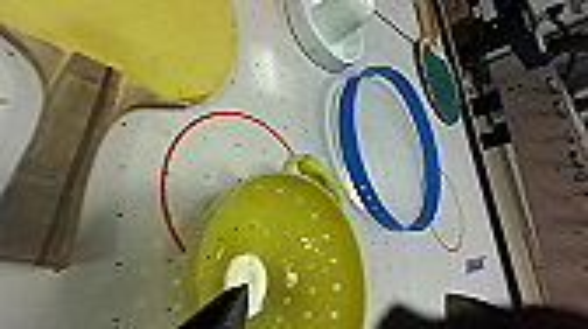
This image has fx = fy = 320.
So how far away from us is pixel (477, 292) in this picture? Close to 46.5 cm.
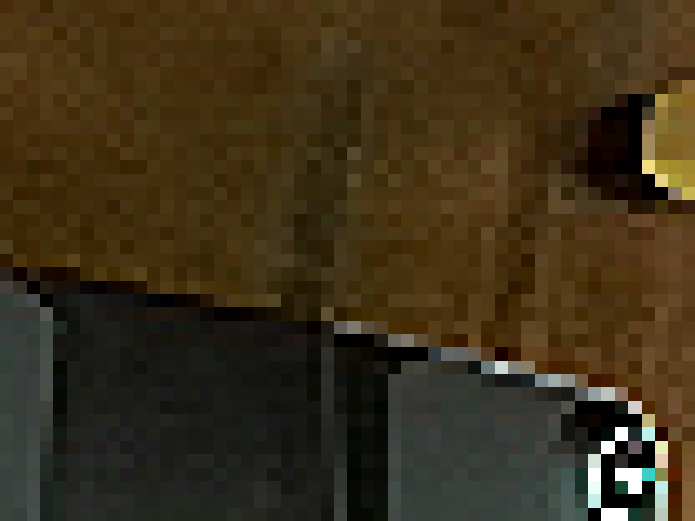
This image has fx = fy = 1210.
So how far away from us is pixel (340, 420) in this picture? Close to 66.4 cm.
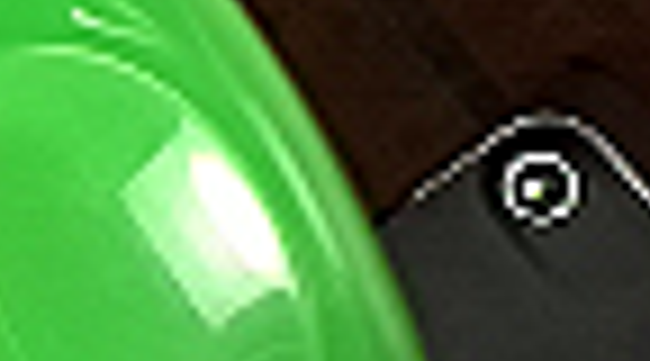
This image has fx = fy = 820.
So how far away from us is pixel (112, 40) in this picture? Close to 15.5 cm.
